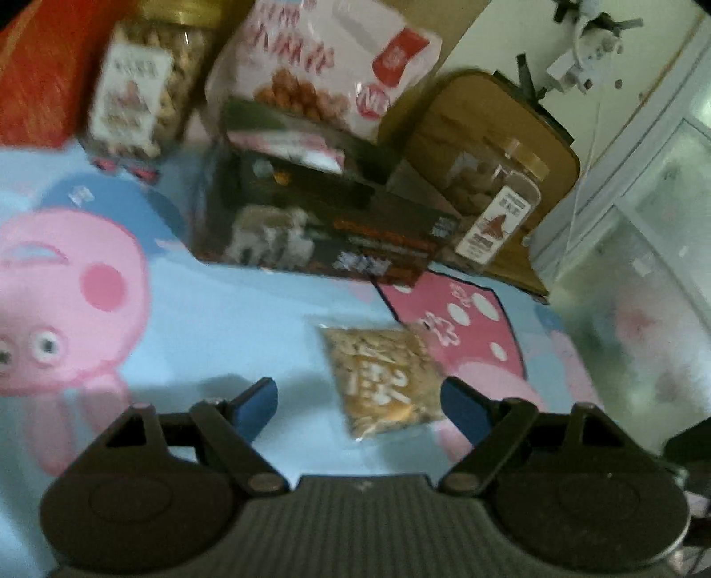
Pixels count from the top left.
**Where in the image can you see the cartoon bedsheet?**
<231, 311>

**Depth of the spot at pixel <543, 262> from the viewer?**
23.9 inches

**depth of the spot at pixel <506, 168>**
12.0 inches

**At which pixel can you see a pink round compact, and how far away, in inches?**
This photo doesn't show any pink round compact.

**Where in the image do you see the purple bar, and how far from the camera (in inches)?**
I don't see a purple bar.

